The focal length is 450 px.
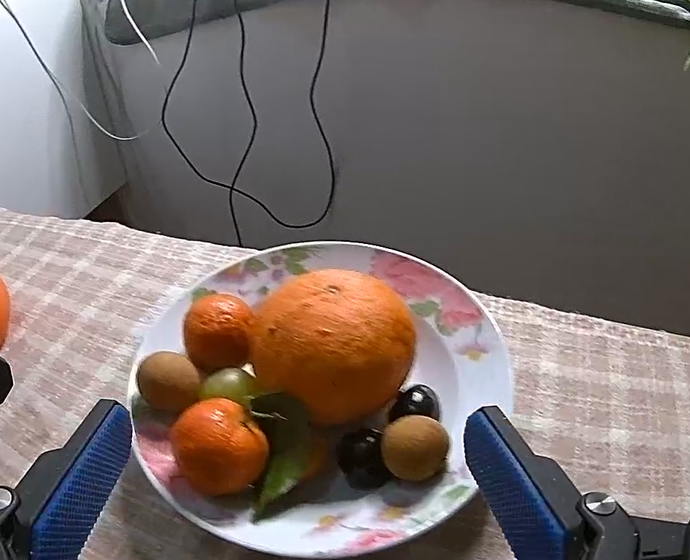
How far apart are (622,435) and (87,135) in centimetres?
74.3

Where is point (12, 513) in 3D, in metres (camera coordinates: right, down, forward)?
(-0.059, 0.043, 0.057)

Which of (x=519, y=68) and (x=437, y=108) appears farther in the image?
(x=437, y=108)

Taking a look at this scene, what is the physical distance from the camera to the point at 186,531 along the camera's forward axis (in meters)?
0.166

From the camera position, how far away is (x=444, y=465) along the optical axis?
16.9 cm

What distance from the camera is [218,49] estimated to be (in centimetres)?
49.5

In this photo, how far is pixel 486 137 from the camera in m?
0.491

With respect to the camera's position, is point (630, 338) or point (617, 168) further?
point (617, 168)

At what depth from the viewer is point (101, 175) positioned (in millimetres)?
641

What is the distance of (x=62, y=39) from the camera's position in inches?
19.12

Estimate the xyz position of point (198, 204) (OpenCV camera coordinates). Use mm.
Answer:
(-232, -121, 683)

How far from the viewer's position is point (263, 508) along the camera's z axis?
0.155 meters

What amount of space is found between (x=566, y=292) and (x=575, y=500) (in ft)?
1.887

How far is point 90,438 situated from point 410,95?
0.490m

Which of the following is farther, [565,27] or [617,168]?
[617,168]

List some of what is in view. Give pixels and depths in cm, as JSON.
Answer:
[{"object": "floral white plate", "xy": [480, 320], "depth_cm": 21.8}]

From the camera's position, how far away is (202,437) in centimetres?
14.8
